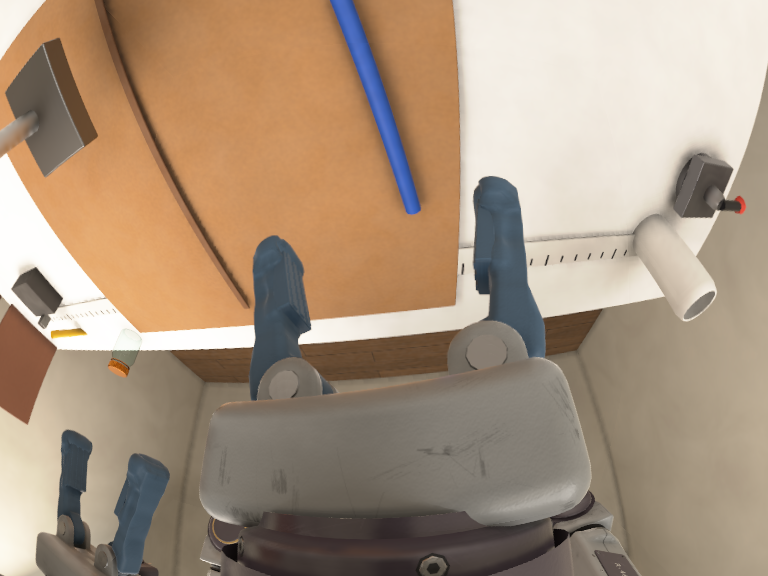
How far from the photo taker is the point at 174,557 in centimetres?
133.0

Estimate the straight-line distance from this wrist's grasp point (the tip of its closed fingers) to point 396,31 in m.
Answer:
0.19

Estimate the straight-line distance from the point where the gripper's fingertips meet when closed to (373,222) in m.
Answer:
0.22

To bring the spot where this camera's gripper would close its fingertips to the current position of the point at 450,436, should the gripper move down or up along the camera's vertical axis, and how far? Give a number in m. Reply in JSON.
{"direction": "down", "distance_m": 0.046}

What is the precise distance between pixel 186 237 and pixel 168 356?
89.82 inches

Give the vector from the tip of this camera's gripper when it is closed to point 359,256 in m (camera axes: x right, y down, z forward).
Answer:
(-0.028, -0.013, 0.247)

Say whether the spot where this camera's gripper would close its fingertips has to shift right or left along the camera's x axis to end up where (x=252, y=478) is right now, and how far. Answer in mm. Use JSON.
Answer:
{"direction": "left", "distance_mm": 22}

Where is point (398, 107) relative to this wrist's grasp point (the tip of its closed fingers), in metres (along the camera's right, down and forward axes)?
(0.014, -0.131, 0.118)

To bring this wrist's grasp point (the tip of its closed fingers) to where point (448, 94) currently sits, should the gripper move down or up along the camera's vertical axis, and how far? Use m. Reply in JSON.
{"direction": "up", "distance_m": 0.141}

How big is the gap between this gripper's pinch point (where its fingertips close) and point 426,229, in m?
0.23

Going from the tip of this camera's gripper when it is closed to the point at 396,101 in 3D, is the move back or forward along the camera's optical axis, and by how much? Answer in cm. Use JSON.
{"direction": "forward", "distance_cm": 11.4}

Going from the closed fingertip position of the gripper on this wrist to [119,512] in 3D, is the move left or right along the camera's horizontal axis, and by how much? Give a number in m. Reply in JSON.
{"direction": "left", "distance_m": 0.129}

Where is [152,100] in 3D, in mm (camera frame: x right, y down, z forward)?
(-222, -179, 202)

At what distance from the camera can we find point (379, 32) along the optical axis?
0.617 ft

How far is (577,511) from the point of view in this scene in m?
0.25

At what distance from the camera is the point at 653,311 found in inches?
48.43

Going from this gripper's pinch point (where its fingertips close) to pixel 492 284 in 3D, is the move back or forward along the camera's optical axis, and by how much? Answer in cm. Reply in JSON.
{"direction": "back", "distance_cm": 4.1}

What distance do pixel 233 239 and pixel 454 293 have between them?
29.5 centimetres

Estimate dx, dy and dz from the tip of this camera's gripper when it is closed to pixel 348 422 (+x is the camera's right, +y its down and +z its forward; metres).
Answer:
(-0.005, 0.047, -0.072)

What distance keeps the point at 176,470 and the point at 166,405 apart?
1.745ft
